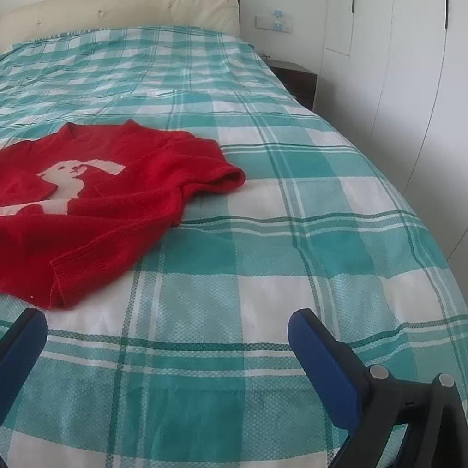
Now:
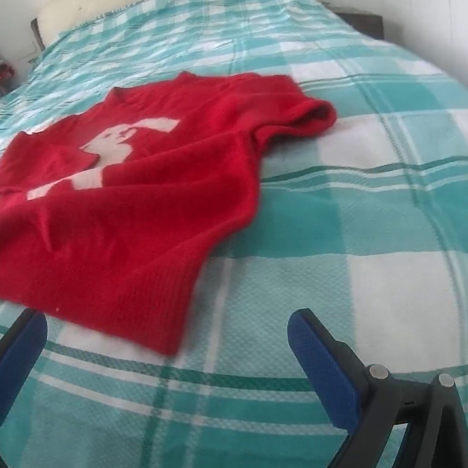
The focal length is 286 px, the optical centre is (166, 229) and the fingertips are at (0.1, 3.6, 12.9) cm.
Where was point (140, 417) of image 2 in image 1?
[110, 370]
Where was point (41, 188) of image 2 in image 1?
[11, 207]
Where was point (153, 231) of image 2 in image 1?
[107, 251]
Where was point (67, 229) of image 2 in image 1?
[43, 244]
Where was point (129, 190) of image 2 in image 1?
[90, 221]
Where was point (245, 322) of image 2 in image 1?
[169, 312]
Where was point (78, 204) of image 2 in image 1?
[51, 226]
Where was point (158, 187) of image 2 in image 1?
[110, 221]
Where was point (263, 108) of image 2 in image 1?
[191, 168]
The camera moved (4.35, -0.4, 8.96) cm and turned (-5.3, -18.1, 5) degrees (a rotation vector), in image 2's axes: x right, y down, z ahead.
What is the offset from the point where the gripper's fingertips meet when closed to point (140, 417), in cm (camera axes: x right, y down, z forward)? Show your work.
Same point in image 1: (110, 370)
Lens distortion: too large to triangulate
Estimated depth ≈ 12.3 cm
Right of the camera ≈ -1.3 cm
Down from the camera ≈ 9.6 cm
From the fingertips = (right, down, depth) - fingertips = (-1.3, 9.6, 12.3) - (0.1, 3.6, 12.9) = (-1.4, 6.0, -0.6) cm
Between the fingers? no
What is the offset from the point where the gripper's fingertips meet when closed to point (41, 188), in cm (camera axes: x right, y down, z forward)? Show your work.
Same point in image 1: (11, 207)
Lens distortion: too large to triangulate
Estimated depth ≈ 29.0 cm
Right of the camera ≈ -13.7 cm
Down from the camera ≈ -4.5 cm
From the fingertips = (right, down, depth) - fingertips = (-13.7, -4.5, 29.0) - (0.1, 3.6, 12.9) = (-13.8, -8.1, 16.1) cm
Between the fingers? no
